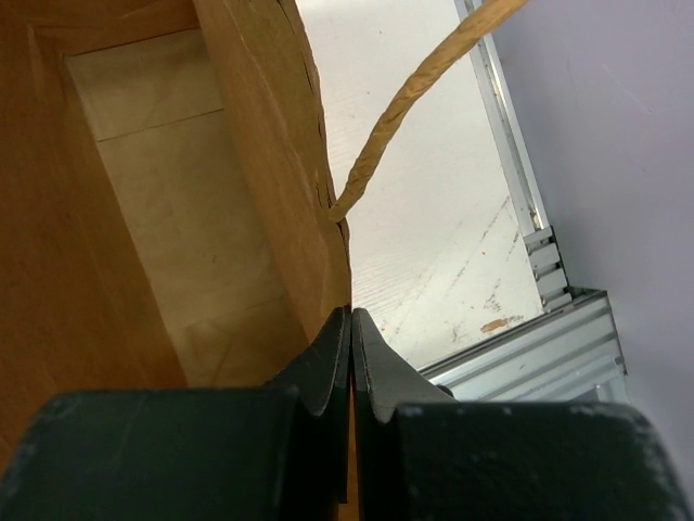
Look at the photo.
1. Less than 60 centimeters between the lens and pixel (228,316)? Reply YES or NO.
YES
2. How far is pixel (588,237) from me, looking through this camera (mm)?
approximately 430 millimeters
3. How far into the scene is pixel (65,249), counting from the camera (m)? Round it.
approximately 0.26 meters
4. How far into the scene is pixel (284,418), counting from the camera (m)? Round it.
approximately 0.03 meters
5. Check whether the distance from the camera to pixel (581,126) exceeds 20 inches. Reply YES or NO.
NO
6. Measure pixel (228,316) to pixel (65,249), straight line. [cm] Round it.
approximately 14 centimeters
